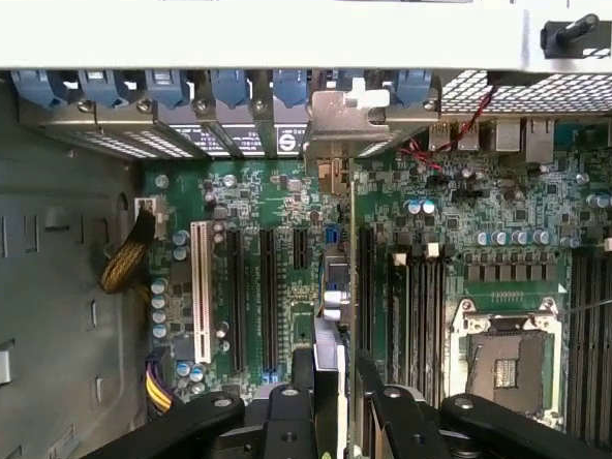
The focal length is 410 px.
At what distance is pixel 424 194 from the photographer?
26.0 centimetres

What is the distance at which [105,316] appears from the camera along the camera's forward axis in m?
0.207

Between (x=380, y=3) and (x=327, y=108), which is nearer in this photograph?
(x=380, y=3)

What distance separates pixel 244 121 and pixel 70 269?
0.103m

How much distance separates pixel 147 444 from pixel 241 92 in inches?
4.09

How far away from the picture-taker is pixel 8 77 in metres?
0.134

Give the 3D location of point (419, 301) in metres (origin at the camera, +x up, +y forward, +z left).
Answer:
(-0.046, 0.261, -0.072)

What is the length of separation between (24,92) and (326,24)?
0.098 meters

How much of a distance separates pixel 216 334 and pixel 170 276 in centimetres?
4.6

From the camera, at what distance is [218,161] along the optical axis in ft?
0.828

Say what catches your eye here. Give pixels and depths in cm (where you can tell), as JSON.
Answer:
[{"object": "blue retaining clips", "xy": [230, 87], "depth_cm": 13.2}, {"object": "empty CPU socket", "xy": [503, 362], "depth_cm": 26.7}, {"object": "gpu", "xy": [350, 294]}]

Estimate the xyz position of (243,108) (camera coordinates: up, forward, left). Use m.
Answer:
(0.043, 0.145, 0.022)

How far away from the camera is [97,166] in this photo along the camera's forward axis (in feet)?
0.661

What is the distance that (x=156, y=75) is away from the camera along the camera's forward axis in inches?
5.04

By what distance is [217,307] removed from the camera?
10.04 inches

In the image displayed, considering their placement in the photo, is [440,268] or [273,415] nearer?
[273,415]

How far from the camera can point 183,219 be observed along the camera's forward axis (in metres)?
0.253

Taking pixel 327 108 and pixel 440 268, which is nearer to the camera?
pixel 327 108
